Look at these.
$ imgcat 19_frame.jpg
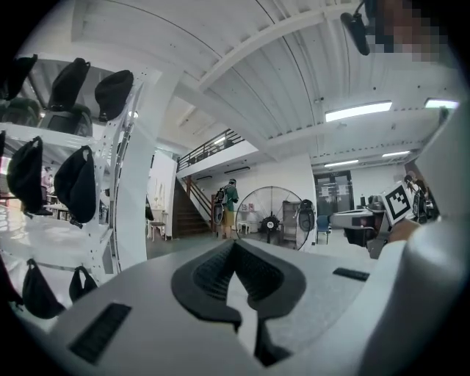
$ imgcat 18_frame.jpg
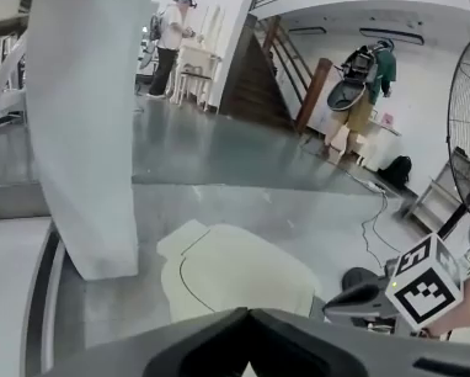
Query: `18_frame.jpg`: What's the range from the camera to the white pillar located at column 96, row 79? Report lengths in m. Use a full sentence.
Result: Measured from the camera, the white pillar located at column 96, row 79 is 0.30 m away.
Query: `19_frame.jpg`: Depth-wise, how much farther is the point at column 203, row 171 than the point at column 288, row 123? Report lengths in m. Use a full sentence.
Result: The depth of the point at column 203, row 171 exceeds that of the point at column 288, row 123 by 2.95 m.
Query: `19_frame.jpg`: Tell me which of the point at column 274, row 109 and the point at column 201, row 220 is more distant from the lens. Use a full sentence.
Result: Seen from the camera, of the point at column 274, row 109 and the point at column 201, row 220 the further one is the point at column 201, row 220.
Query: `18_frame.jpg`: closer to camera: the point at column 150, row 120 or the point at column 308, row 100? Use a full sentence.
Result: Of the point at column 150, row 120 and the point at column 308, row 100, the one in front from the camera's view is the point at column 150, row 120.
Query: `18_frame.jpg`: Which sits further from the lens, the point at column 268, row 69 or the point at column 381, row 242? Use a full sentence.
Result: Of the pair the point at column 381, row 242 and the point at column 268, row 69, the one farther out is the point at column 268, row 69.
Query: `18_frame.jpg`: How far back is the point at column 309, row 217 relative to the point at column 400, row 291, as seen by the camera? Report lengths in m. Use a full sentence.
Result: The camera's distance to the point at column 309, row 217 is greater than its distance to the point at column 400, row 291 by 1.02 m.
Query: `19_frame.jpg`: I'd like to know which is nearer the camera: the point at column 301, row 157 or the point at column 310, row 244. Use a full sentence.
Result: Checking the point at column 301, row 157 against the point at column 310, row 244, the one with less depth is the point at column 310, row 244.
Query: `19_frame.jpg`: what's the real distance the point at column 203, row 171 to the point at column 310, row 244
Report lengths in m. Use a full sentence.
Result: The direct distance between the point at column 203, row 171 and the point at column 310, row 244 works out to 4.98 m.
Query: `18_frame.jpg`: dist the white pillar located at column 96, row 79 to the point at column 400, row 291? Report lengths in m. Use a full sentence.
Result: In the real scene, the white pillar located at column 96, row 79 and the point at column 400, row 291 are separated by 0.58 m, point to point.
